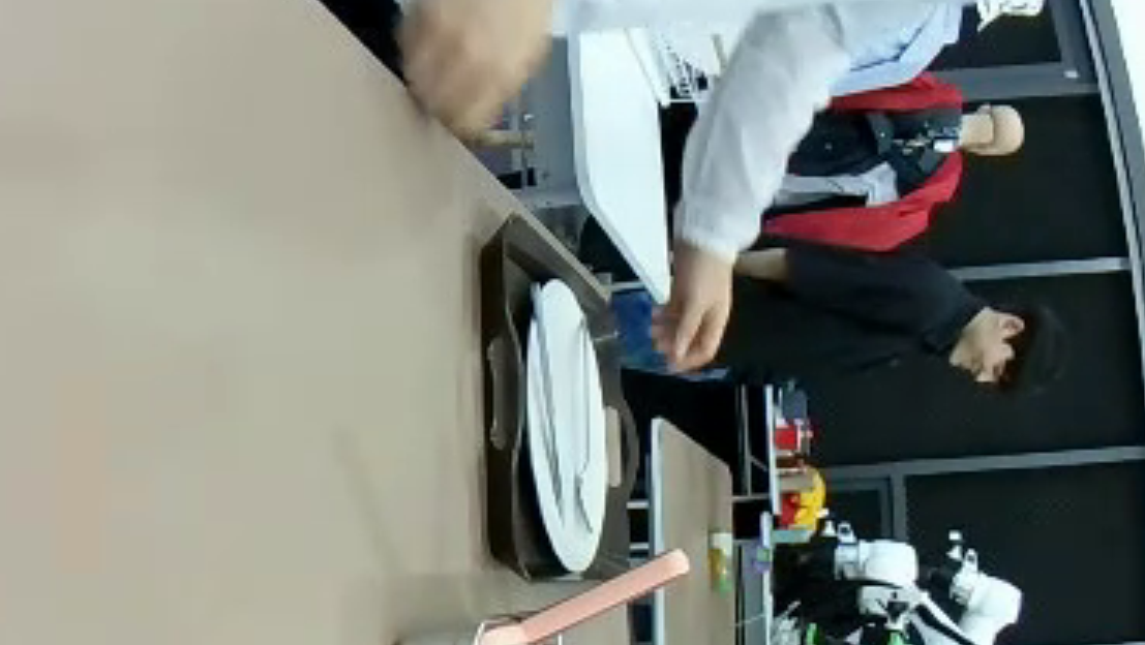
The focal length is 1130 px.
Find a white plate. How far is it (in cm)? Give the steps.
Pixel: (575, 376)
Endpoints: (555, 283), (575, 570)
Span in the image = sqrt((575 - 555)^2 + (570 - 283)^2) = 288 px
Physical span: about 24.8 cm
Depth = focal length * physical span / span in the image = 1130 * 24.8 / 288 = 97.3 cm
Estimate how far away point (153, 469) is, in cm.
43.5
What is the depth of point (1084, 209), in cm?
444.5
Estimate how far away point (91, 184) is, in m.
0.41
